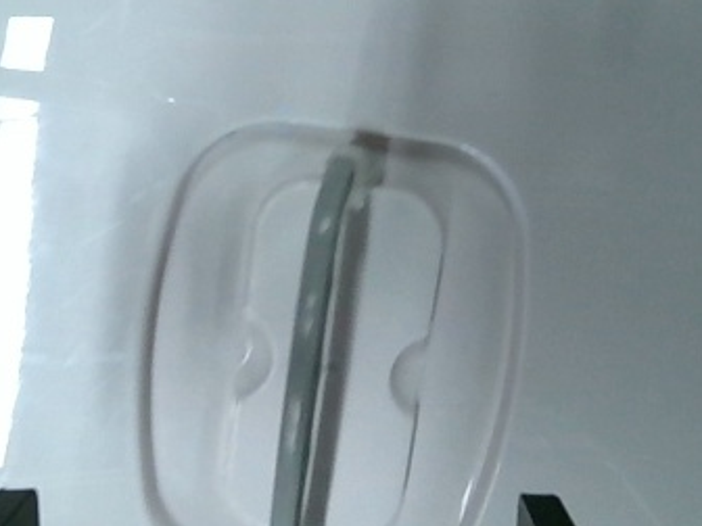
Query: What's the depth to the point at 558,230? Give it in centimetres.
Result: 20.7
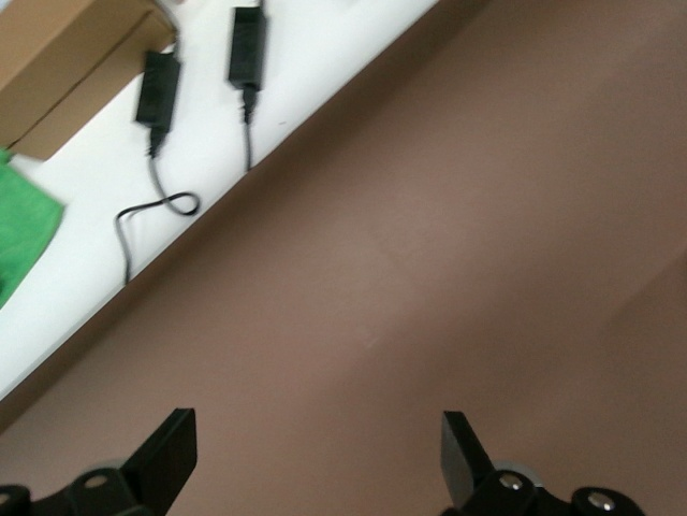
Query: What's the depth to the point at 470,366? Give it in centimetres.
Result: 44.9
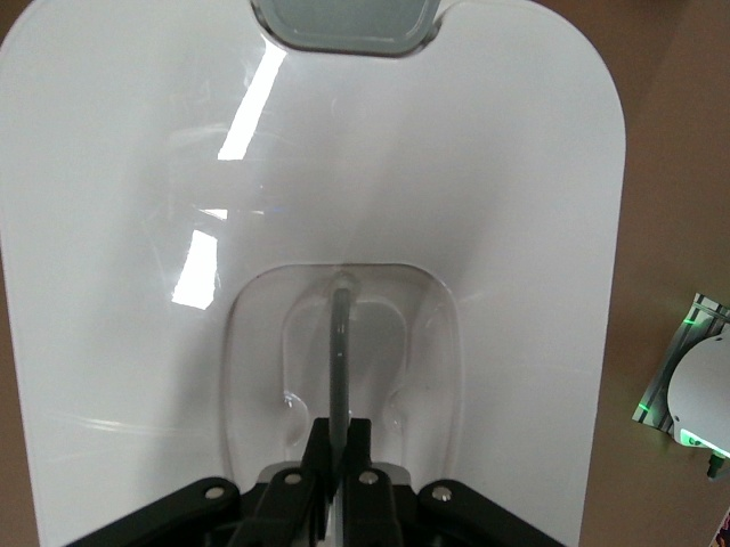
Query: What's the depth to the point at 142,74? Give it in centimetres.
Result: 17.0
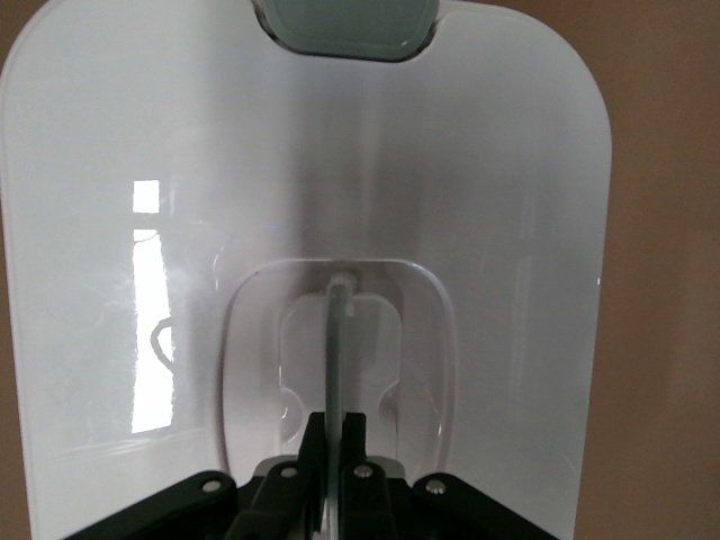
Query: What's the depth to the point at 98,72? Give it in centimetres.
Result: 14.8
